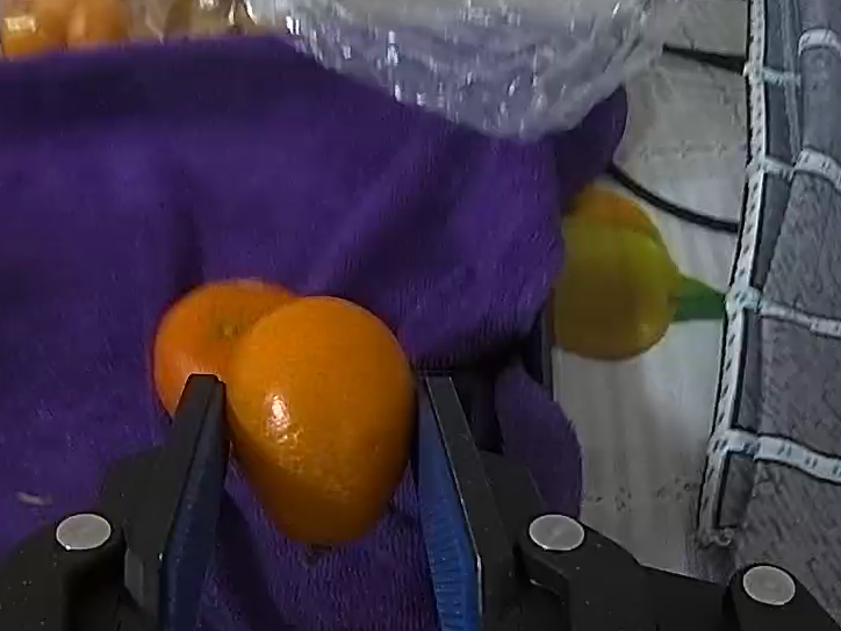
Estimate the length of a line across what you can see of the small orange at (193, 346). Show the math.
Actual size ~ 3.5 cm
Endpoints: (155, 393), (250, 279)
Size in the image = sqrt((250 - 155)**2 + (393 - 279)**2) = 148 px
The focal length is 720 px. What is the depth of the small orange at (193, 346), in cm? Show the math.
Distance = focal length * actual size / size in the image = 720 * 3.5 / 148 = 17.0 cm
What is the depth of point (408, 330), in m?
0.175
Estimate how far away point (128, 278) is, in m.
0.214
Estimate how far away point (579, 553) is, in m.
0.073
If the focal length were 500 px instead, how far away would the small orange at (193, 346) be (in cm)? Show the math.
Distance = focal length * actual size / size in the image = 500 * 3.5 / 148 = 11.8 cm
